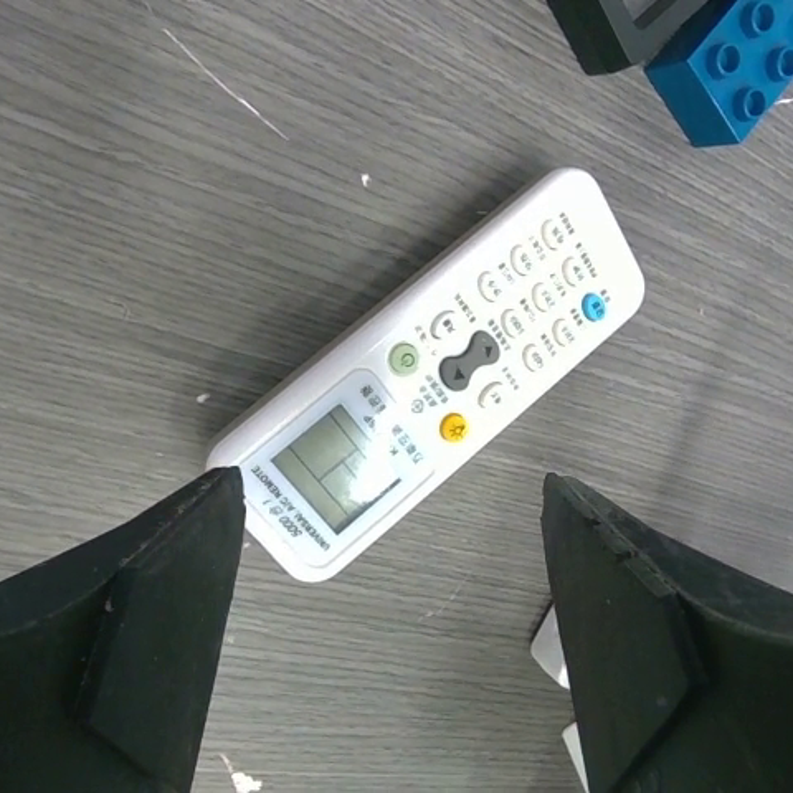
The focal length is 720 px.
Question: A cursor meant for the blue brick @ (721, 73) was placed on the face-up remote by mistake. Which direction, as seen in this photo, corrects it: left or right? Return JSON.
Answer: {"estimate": "right"}

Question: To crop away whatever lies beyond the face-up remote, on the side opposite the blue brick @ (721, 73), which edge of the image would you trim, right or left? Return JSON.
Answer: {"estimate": "left"}

